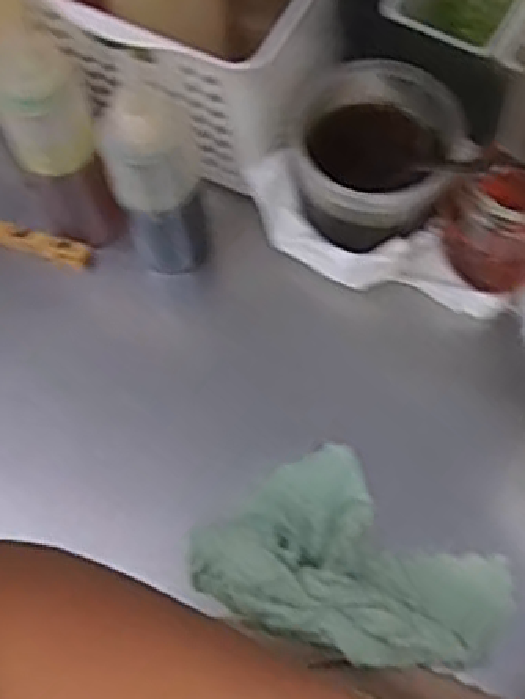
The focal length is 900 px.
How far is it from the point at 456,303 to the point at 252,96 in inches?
6.93

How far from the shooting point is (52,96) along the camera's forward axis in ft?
1.560

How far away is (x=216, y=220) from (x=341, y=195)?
0.393 feet

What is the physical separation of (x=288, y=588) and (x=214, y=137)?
27.0cm

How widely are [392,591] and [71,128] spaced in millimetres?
304

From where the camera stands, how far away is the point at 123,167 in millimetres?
493

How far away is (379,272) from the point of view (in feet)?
1.794

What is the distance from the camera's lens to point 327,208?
53.5cm

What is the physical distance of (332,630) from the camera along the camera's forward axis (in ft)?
1.506

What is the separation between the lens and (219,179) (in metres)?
0.595

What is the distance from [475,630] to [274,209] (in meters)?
0.273

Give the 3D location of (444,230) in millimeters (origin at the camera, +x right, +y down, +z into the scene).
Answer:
(116, -76, 576)

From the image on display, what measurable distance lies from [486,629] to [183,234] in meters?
0.286

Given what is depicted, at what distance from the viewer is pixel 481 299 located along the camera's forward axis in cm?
55.8

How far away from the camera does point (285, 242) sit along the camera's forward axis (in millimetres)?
571

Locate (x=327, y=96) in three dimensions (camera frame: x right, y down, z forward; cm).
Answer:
(4.2, -16.0, 57.3)

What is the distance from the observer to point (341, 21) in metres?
0.544

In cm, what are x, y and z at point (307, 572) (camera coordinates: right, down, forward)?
(2.4, 11.6, 47.1)
